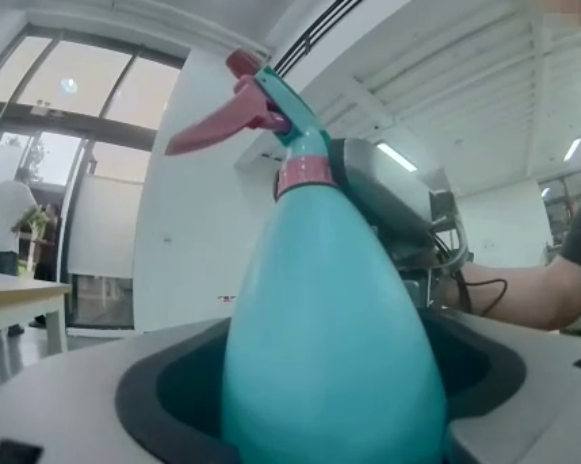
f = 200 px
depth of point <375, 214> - 101 mm
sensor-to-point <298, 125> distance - 114 mm
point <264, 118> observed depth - 114 mm
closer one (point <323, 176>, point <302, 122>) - point <323, 176>
